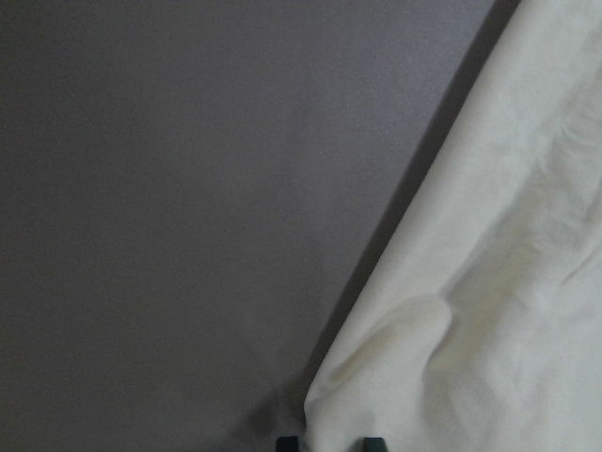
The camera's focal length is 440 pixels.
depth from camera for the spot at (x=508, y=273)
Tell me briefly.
The depth of the spot at (x=508, y=273) is 19.0 cm.
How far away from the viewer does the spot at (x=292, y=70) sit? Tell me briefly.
The depth of the spot at (x=292, y=70) is 15.5 cm.
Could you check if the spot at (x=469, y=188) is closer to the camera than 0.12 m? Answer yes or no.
no
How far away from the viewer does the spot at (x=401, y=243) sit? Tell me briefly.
The spot at (x=401, y=243) lies at roughly 17.6 cm from the camera.
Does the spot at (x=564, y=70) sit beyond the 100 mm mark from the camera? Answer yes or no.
yes
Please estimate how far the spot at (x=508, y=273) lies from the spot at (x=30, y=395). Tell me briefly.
The spot at (x=508, y=273) and the spot at (x=30, y=395) are 18.4 cm apart.
